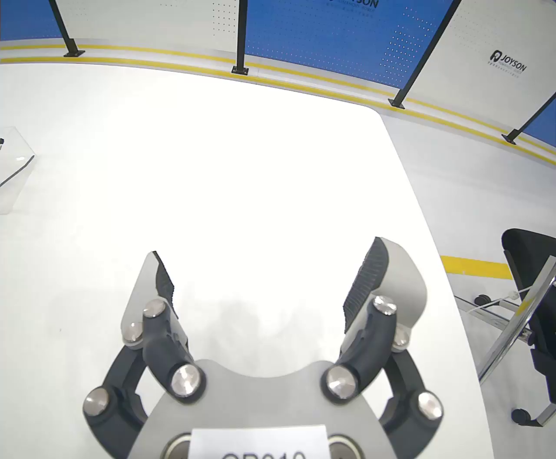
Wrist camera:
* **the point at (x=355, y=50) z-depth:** 159.2 centimeters
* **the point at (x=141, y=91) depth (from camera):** 35.4 centimeters
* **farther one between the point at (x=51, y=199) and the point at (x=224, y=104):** the point at (x=224, y=104)
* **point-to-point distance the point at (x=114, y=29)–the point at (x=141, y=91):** 211.2 centimeters
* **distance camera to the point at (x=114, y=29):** 153.5 centimeters
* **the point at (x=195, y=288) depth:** 19.0 centimeters
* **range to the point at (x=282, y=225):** 24.1 centimeters
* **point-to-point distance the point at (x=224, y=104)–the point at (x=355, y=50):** 188.5 centimeters
